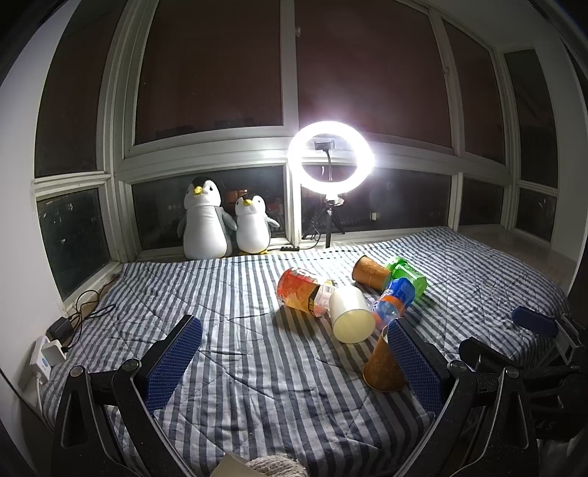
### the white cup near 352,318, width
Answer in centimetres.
6.8 centimetres

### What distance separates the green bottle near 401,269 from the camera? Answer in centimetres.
51.7 centimetres

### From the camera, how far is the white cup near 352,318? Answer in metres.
0.354 metres

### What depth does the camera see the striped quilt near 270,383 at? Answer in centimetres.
29.1 centimetres

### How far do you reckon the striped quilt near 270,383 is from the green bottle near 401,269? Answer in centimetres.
40.3 centimetres

